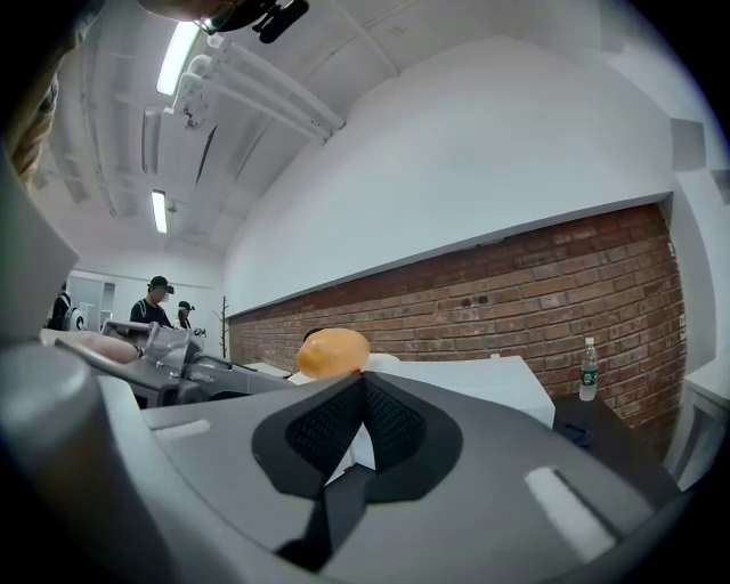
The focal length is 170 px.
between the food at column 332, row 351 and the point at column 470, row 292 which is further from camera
I'd go with the point at column 470, row 292.
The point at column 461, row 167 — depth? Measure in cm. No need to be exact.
Estimated at 59 centimetres.
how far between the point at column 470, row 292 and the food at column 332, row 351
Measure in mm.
approx 695 millimetres
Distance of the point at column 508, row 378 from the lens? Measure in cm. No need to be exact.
It's roughly 28 centimetres from the lens.
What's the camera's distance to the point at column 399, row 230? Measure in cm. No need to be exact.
Around 76 centimetres.
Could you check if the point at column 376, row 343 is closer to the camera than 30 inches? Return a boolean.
False
